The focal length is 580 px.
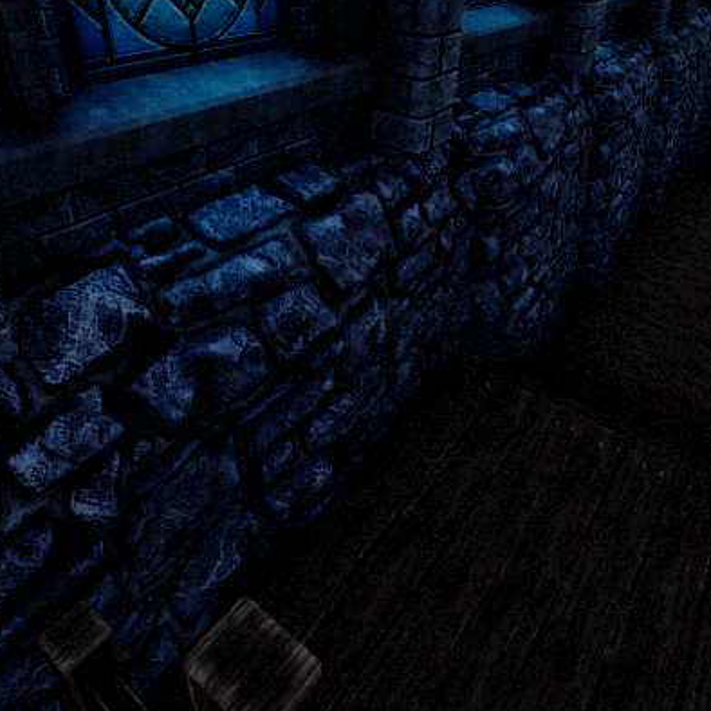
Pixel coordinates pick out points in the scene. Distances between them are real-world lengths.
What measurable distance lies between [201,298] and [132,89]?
963mm

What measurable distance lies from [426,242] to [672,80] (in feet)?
23.2

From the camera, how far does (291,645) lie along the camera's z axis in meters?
0.90

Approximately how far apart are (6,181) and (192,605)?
2123 mm

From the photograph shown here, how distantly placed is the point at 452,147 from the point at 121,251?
2756 mm

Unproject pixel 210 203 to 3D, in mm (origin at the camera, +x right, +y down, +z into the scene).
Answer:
(-764, -824, 2971)

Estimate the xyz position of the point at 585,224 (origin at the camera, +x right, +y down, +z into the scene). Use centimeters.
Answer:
(293, -170, 711)

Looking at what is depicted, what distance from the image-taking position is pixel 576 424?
430cm

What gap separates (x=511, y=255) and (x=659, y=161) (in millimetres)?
5946

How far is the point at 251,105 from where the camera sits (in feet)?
8.79

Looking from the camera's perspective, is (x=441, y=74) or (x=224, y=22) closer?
(x=224, y=22)

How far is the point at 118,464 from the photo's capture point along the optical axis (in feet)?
7.90

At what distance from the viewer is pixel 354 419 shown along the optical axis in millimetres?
3811

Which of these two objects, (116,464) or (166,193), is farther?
(166,193)

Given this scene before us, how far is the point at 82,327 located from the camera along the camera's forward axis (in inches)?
92.2

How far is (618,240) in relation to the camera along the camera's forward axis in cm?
809

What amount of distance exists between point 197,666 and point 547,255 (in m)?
5.74

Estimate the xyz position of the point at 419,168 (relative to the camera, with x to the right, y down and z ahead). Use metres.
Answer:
(0.47, -1.36, 3.97)

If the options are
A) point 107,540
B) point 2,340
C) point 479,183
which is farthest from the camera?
point 479,183

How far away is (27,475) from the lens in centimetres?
214

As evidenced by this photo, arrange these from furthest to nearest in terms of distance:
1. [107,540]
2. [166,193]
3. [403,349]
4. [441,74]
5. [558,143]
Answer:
[558,143] → [403,349] → [441,74] → [166,193] → [107,540]

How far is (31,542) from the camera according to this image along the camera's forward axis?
2.19 meters

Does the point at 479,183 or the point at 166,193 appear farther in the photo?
the point at 479,183
